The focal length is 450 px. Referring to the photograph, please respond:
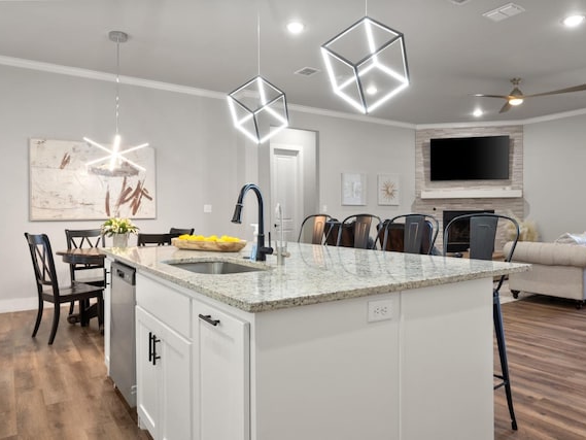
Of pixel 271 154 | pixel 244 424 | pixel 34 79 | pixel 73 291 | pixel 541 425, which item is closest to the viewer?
pixel 244 424

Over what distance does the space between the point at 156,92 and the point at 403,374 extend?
5.42 meters

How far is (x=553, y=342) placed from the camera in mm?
3679

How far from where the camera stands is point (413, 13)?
13.0 feet

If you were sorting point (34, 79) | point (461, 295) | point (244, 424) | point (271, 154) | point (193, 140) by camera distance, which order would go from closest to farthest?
point (244, 424) < point (461, 295) < point (34, 79) < point (193, 140) < point (271, 154)

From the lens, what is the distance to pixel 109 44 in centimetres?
470

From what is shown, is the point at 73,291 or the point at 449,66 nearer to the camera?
the point at 73,291

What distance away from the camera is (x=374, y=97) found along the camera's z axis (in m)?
6.83

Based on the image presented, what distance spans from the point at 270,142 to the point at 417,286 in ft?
19.9

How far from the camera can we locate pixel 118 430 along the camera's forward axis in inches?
90.7

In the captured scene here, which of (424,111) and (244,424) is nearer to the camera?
(244,424)

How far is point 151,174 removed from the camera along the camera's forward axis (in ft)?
19.4

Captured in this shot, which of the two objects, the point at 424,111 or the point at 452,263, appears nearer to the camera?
the point at 452,263

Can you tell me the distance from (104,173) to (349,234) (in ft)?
10.2

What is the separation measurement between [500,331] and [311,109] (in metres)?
5.93

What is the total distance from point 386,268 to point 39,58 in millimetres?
4918

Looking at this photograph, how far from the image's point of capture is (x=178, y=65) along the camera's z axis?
5.32m

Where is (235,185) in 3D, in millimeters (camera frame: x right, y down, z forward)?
(-832, -491, 6567)

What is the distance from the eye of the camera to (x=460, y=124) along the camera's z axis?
9092mm

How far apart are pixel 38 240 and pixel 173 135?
272cm

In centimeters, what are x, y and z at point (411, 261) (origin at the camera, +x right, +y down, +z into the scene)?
(57, 20, 215)

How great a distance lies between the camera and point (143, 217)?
19.3 feet

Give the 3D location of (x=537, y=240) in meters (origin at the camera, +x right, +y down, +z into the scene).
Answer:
(4.61, 0.39, 8.46)
